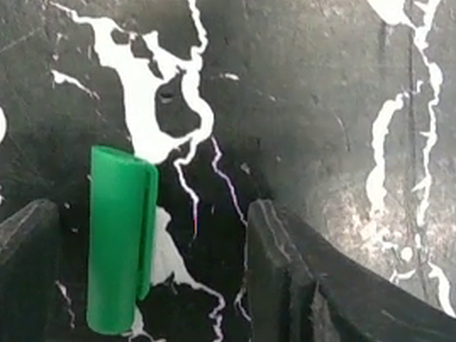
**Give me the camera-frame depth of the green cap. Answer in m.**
The camera is 0.142m from the green cap.

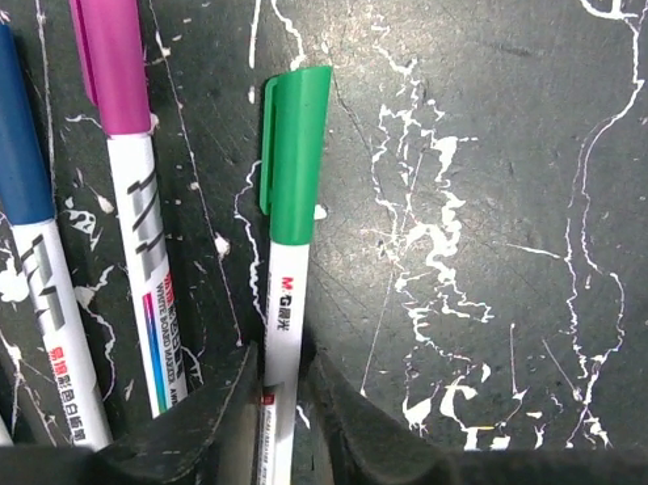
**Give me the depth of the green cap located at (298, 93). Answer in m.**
The camera is 0.112m from the green cap located at (298, 93).

